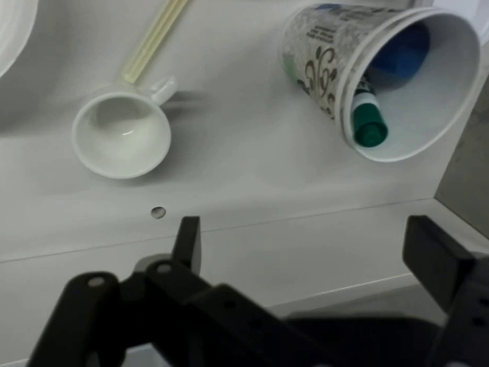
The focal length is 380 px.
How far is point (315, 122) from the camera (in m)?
0.348
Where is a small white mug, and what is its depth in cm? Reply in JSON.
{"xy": [120, 125], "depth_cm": 27.8}
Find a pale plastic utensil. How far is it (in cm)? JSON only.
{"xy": [138, 60], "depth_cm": 27.0}
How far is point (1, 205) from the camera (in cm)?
29.8
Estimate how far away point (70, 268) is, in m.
0.333
